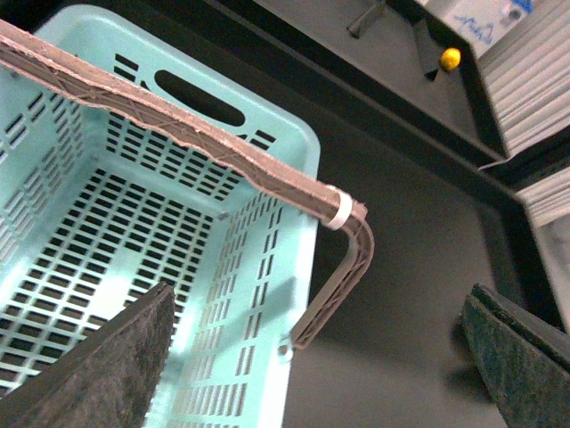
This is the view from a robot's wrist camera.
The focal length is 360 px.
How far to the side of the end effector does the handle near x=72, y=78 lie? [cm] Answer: From here, 11.0 centimeters to the left.
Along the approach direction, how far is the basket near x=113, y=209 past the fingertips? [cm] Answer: Approximately 32.0 centimeters.
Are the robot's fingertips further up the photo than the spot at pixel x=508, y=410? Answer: Yes.
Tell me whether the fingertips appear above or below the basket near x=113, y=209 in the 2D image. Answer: The fingertips appear below the basket near x=113, y=209 in the 2D image.
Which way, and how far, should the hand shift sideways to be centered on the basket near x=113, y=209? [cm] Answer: Looks like 22.6 centimeters to the left.
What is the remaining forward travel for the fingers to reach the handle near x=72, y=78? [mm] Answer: Looks like 103 millimeters.
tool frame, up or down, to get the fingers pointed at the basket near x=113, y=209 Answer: Go down.
